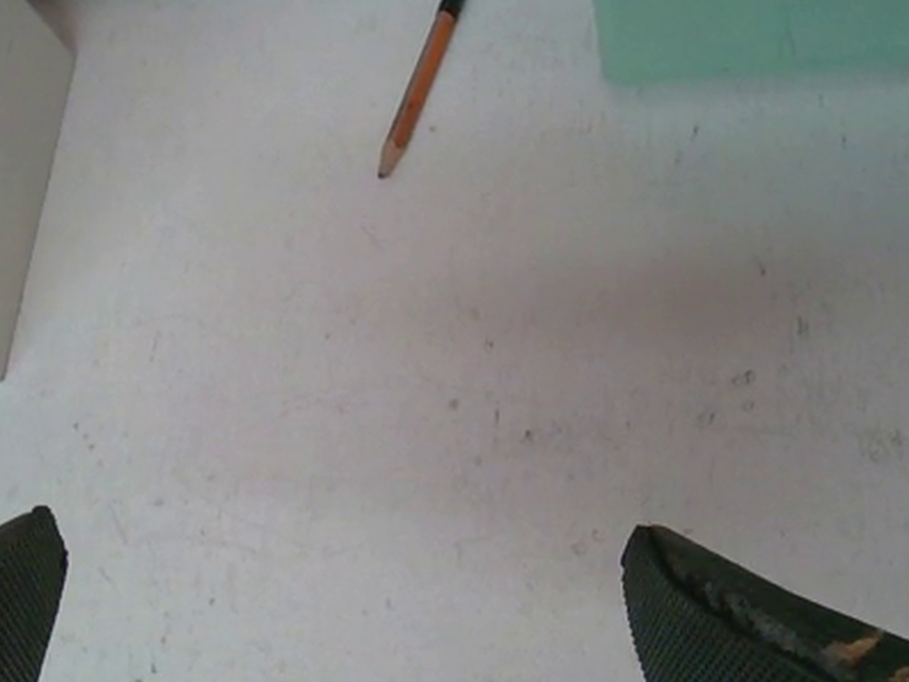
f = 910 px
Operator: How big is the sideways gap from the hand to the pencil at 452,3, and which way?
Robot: right by 0.035 meters
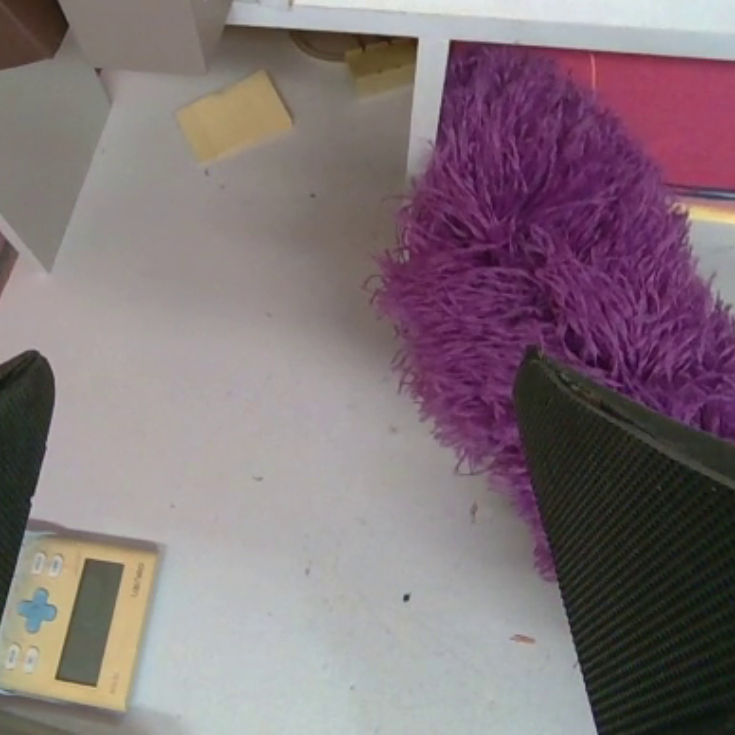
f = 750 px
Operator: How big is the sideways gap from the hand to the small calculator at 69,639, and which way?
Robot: left by 0.113 meters
